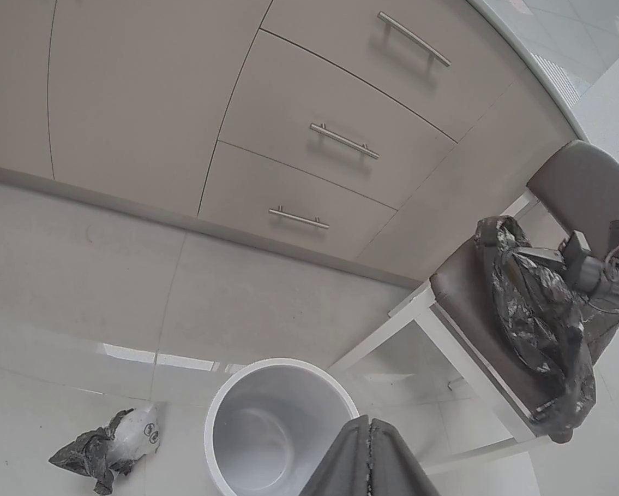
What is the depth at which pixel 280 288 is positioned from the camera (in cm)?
81.1

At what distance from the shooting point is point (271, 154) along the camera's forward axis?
578 millimetres

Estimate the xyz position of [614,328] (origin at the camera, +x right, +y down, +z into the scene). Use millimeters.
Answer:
(538, 132, 305)

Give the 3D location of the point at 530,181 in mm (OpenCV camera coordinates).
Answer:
(507, -172, 527)

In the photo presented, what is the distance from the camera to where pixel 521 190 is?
0.64 m

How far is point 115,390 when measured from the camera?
469 mm

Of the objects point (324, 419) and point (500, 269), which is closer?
point (500, 269)

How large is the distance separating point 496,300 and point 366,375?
0.49 m

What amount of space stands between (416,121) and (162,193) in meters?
0.57

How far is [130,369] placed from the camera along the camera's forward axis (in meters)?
0.51

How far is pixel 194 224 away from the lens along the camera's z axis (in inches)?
30.99

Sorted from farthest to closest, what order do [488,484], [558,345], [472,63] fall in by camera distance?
[488,484]
[472,63]
[558,345]

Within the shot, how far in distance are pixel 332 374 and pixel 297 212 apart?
0.40 metres

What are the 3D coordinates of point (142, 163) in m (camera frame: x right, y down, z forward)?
(-0.360, -0.184, 0.569)

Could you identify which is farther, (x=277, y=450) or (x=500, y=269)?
(x=277, y=450)

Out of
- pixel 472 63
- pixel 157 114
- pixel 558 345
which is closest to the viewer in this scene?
pixel 558 345

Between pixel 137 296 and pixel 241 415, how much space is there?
357mm

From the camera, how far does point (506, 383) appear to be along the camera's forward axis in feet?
1.06

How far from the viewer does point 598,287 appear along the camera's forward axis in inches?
10.12

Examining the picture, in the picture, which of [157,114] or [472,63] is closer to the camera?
[472,63]

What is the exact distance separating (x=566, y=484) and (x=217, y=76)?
1.57 metres

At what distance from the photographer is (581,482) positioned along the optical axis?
1.570 feet

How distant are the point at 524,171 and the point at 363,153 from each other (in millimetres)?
438
